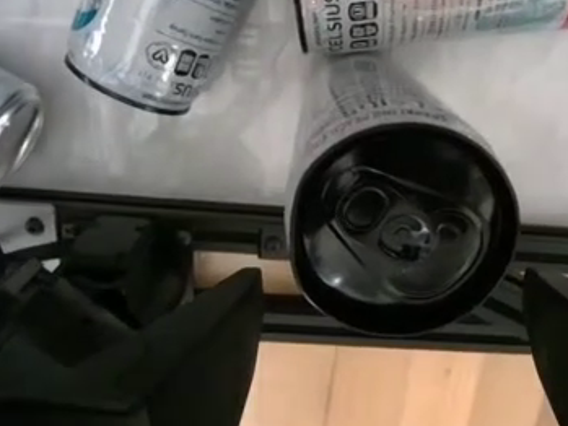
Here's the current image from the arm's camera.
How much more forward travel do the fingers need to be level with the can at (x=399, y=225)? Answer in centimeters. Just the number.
1.8

